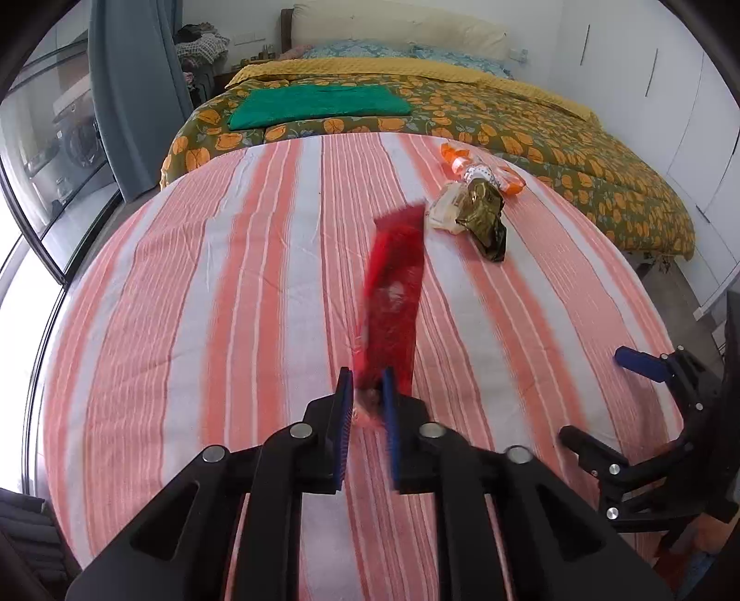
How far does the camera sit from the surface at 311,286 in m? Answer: 0.199 m
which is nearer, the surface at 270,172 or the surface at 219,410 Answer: the surface at 219,410
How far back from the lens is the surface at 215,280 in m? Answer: 0.198 m
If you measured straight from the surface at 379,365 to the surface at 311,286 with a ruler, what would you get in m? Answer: 0.103 m
